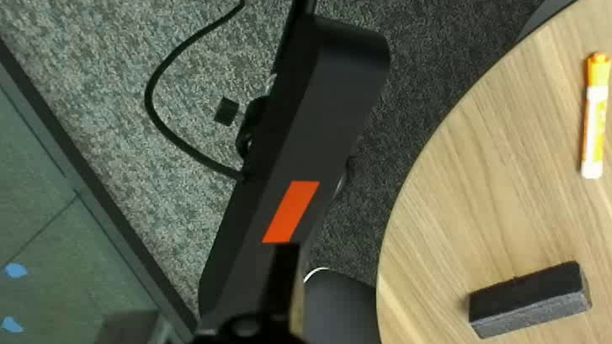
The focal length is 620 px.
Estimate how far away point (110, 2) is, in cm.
141.8
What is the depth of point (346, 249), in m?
1.686
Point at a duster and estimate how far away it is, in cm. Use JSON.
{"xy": [530, 299], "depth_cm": 66.7}
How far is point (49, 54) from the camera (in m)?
1.524
